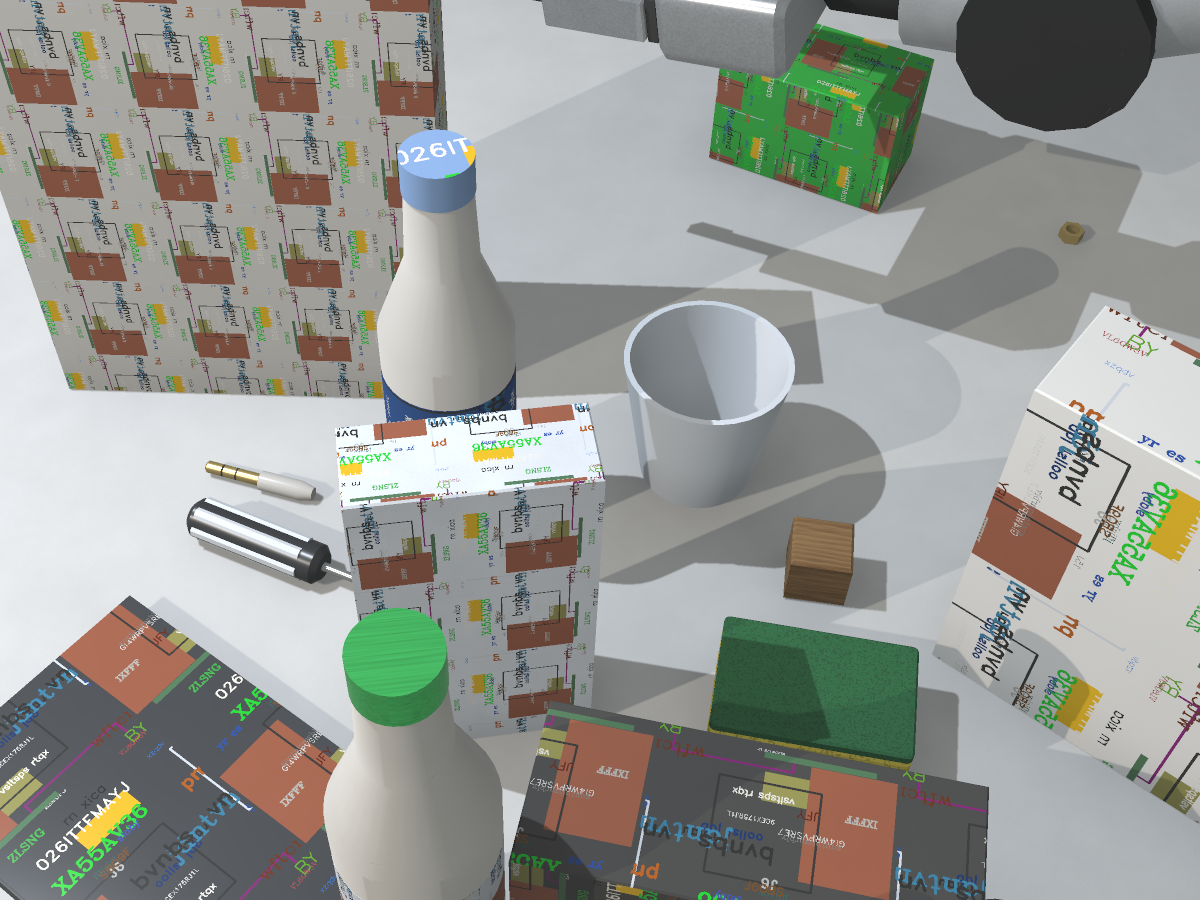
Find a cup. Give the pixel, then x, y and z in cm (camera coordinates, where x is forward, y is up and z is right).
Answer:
(704, 383), at (77.4, 3.5, 5.5)

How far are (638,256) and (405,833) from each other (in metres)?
0.48

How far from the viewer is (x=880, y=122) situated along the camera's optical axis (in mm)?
865

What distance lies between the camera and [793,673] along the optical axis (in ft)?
2.16

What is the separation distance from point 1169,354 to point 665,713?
0.27 meters

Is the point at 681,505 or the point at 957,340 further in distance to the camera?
the point at 957,340

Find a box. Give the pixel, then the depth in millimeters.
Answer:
[484, 550], 561 millimeters

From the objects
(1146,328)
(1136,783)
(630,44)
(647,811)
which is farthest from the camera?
(630,44)

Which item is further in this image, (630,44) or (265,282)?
(630,44)

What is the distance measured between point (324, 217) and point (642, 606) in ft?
0.79

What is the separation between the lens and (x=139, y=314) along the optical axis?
29.56 inches

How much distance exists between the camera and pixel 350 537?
54.1 cm

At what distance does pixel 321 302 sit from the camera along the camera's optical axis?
0.74m

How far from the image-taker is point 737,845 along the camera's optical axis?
541mm

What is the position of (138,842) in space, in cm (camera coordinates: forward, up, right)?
(61.8, -16.4, -19.3)

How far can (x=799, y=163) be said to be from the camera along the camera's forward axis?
91.2 centimetres

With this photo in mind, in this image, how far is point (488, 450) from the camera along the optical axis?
21.54 inches

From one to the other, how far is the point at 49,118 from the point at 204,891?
34.2 centimetres

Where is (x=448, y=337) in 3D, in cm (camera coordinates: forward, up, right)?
(61.6, 4.7, -6.3)
